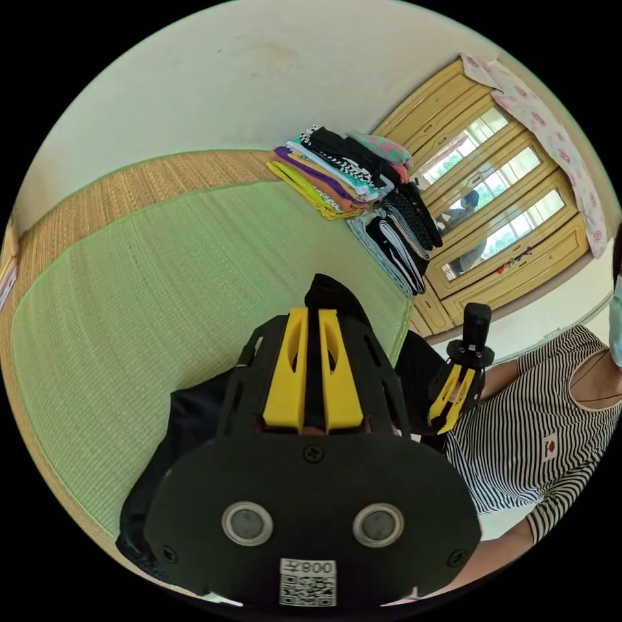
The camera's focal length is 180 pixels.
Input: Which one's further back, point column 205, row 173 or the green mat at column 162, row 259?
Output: point column 205, row 173
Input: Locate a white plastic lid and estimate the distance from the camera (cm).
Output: white plastic lid not visible
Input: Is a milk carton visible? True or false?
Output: false
